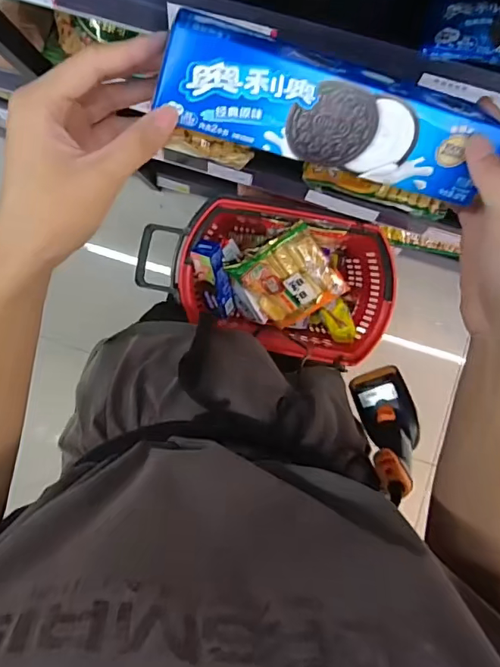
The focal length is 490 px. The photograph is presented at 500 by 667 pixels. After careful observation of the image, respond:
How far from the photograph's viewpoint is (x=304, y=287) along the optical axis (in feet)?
3.63

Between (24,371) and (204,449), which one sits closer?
(24,371)

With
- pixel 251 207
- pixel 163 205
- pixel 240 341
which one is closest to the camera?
pixel 240 341

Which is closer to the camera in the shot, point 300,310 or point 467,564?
point 467,564

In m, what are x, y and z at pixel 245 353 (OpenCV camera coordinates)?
(-0.006, 0.016, 0.528)

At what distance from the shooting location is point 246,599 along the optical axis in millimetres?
263

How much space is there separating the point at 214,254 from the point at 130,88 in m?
0.78

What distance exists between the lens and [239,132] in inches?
10.69

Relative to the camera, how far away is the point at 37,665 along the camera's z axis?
21.0cm

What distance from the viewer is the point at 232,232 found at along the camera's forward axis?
1.28 metres

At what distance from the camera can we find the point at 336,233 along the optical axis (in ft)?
3.50

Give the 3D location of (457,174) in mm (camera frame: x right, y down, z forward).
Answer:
(130, -102, 301)

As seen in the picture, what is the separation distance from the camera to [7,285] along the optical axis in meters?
0.26

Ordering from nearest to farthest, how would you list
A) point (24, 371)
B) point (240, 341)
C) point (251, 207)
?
point (24, 371) → point (240, 341) → point (251, 207)

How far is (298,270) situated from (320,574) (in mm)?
843

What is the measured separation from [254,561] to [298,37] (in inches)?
14.90

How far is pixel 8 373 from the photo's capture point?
30.6 centimetres

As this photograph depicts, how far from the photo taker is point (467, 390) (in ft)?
1.15

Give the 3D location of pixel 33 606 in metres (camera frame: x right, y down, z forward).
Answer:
(-0.096, 0.117, 0.236)

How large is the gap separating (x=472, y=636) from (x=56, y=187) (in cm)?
30.1

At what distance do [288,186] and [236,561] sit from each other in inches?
36.12

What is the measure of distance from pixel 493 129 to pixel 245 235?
1016 mm

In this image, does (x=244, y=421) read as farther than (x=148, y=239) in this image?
No
